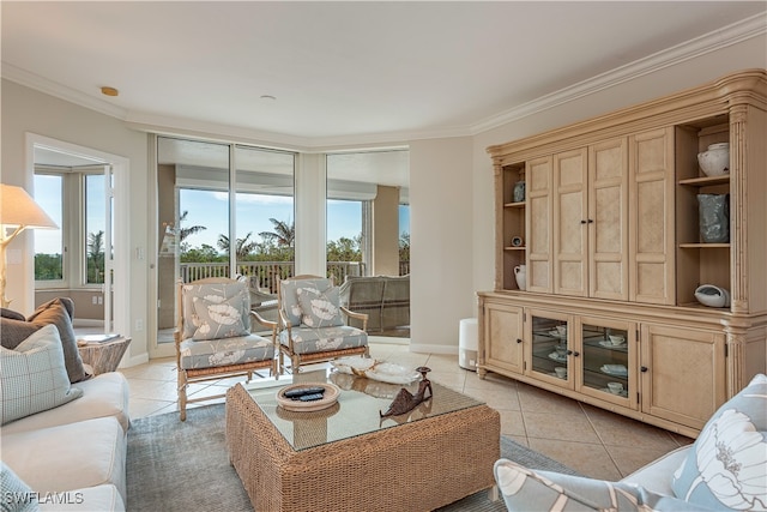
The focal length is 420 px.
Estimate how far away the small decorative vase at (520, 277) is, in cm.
386.9
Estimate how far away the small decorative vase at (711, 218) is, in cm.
255.7
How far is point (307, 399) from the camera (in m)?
1.995
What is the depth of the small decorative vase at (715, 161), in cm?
254.6
